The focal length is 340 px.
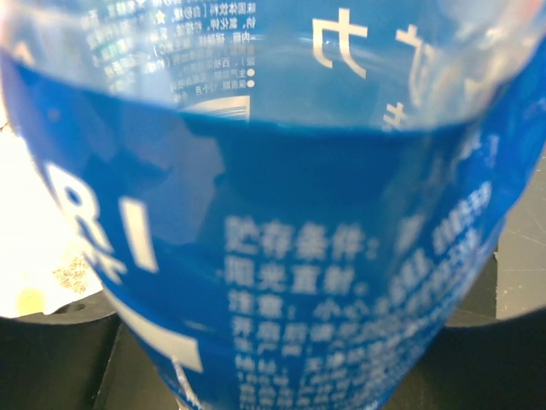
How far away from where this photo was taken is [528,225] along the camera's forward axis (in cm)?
39.4

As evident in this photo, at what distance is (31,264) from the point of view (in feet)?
1.071

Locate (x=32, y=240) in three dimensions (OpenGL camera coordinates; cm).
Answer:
(-23.4, -3.2, -33.2)

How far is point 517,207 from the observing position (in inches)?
15.67

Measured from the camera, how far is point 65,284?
326 millimetres

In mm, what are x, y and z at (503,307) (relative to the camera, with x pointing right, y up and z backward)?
(264, -111, -368)

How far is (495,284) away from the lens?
37.2 cm

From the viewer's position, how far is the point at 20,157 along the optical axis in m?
0.349

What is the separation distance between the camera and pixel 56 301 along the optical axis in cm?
32.1

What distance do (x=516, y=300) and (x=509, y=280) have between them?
0.072 ft

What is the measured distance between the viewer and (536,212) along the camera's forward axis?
399mm

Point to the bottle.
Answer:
[299, 256]
